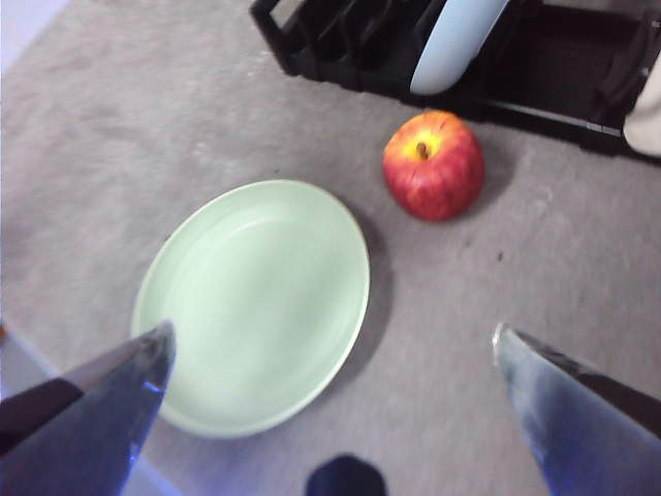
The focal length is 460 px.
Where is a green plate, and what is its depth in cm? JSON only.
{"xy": [260, 279], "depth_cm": 39.0}
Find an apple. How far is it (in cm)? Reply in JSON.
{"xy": [432, 155], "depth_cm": 31.2}
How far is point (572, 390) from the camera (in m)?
0.097
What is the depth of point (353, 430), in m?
0.313
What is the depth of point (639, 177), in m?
0.321
